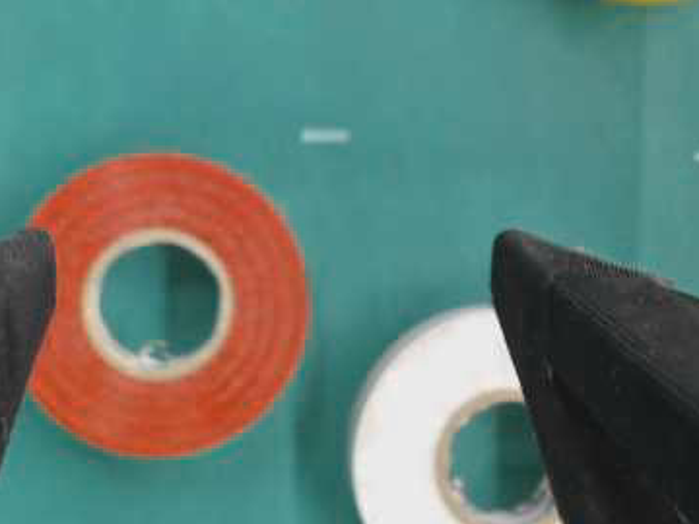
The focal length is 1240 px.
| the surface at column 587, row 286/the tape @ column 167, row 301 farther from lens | The tape @ column 167, row 301. |
